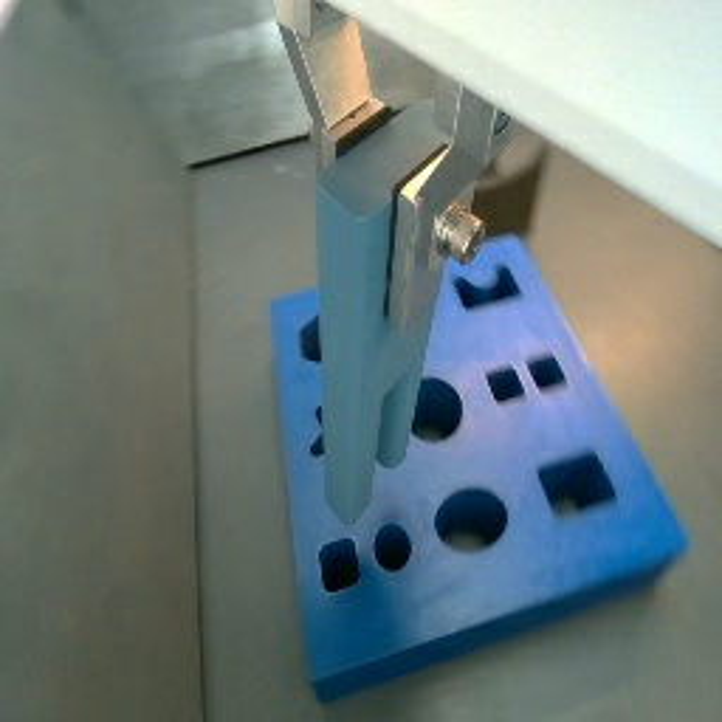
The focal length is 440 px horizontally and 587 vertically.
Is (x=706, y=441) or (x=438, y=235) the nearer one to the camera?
(x=438, y=235)

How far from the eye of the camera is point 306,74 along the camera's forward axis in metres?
0.118

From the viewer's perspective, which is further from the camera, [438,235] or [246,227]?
[246,227]

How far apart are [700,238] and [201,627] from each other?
54.0cm

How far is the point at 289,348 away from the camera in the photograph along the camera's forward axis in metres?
0.353

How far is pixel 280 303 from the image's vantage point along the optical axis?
38.0 centimetres

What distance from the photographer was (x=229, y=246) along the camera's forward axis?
499mm

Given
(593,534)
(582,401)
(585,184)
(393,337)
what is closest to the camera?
(393,337)

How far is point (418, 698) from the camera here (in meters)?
0.271

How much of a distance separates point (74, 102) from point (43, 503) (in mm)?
351

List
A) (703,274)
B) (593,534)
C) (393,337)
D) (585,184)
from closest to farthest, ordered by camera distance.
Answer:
(393,337), (593,534), (703,274), (585,184)

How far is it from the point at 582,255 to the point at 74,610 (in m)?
0.482

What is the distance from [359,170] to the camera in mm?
122

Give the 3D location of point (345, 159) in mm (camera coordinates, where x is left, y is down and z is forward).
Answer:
(2, -43, 124)

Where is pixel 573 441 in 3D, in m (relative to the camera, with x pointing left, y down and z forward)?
(-0.148, 0.039, 0.294)

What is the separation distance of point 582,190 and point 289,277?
34.4 centimetres

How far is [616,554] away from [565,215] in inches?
12.52

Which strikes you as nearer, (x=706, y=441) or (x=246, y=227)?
(x=706, y=441)

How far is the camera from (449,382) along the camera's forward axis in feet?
1.066

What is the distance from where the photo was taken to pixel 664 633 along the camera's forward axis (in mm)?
279

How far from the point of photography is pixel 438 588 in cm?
25.5

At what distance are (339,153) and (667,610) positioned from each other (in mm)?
311

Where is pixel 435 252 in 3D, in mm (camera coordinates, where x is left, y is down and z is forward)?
(-23, -23, 122)
